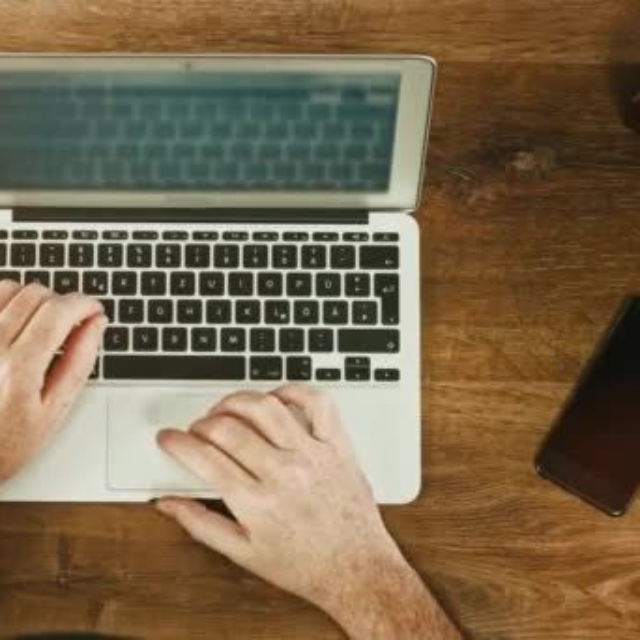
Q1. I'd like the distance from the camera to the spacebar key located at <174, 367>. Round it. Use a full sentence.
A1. The spacebar key located at <174, 367> sits 1.16 metres from the camera.

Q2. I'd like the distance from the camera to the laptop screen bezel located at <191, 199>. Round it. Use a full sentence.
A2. The laptop screen bezel located at <191, 199> sits 1.16 metres from the camera.

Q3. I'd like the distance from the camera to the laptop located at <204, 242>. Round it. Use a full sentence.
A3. The laptop located at <204, 242> sits 1.17 metres from the camera.

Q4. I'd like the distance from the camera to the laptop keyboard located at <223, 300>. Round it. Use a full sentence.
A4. The laptop keyboard located at <223, 300> sits 1.16 metres from the camera.

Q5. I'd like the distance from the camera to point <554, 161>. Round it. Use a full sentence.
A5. Point <554, 161> sits 1.19 metres from the camera.

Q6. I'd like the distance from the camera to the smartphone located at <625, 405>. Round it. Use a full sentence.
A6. The smartphone located at <625, 405> sits 1.16 metres from the camera.

